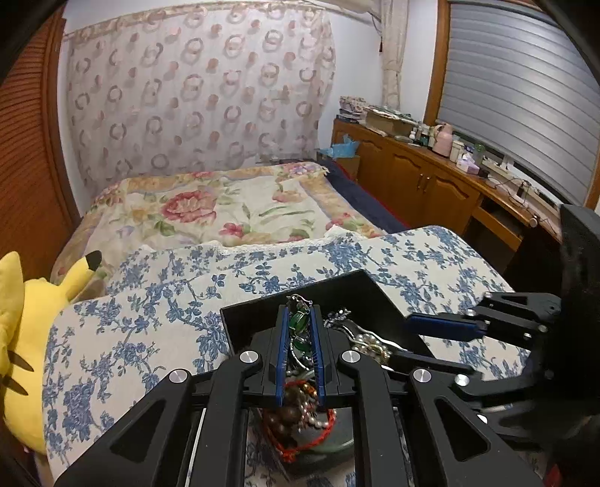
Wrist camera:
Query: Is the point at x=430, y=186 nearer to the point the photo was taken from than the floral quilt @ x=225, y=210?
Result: nope
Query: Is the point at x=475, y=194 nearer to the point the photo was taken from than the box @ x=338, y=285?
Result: nope
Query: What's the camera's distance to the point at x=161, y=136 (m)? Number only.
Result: 1.400
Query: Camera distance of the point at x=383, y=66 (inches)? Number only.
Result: 57.5
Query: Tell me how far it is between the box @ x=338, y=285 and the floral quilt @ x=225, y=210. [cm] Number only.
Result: 79.8
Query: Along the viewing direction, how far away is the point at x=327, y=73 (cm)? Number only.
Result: 155.2
